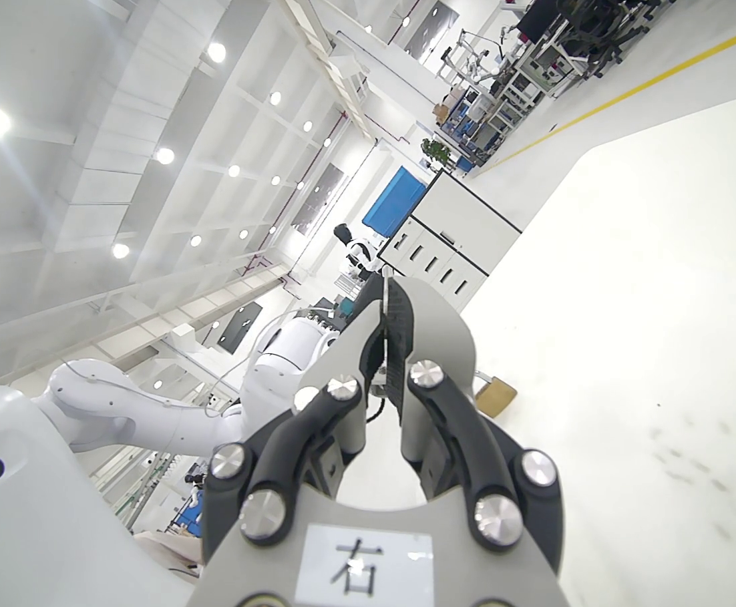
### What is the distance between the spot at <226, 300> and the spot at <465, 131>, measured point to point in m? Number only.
5.43

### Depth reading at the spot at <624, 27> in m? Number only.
3.19

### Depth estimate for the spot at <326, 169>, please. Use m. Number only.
6.23

